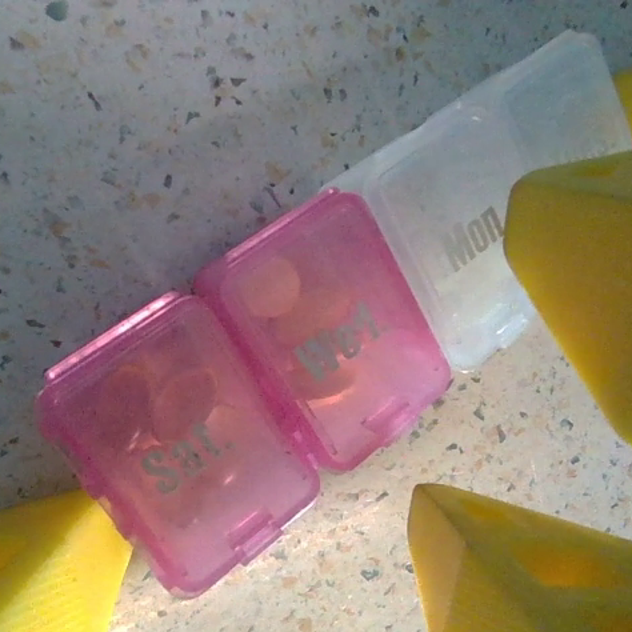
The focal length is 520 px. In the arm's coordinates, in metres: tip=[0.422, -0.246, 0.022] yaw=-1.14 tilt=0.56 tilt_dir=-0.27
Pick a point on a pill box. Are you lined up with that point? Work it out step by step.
Pill box: pixel (271, 400)
Where the gripper would land: (264, 510)
Offset right in the image ≈ -0.004 m
Offset up in the image ≈ 0.023 m
Image right, in the arm's axes = (cos(yaw), sin(yaw)) = (cos(-1.14), sin(-1.14)) = (0.418, -0.909)
Image up, in the arm's axes = (-sin(yaw), cos(yaw)) = (0.909, 0.418)
Move = offset right × image right + offset up × image up = -0.004 × (0.418, -0.909) + 0.023 × (0.909, 0.418) = (0.019, 0.013) m
Goal = tip + move = (0.422, -0.246) + (0.019, 0.013) = (0.441, -0.233) m
Length of the move = √(0.019² + 0.013²) = 0.023 m
Lined up (within 0.02 m)? 0.023 ≥ 0.02, so no
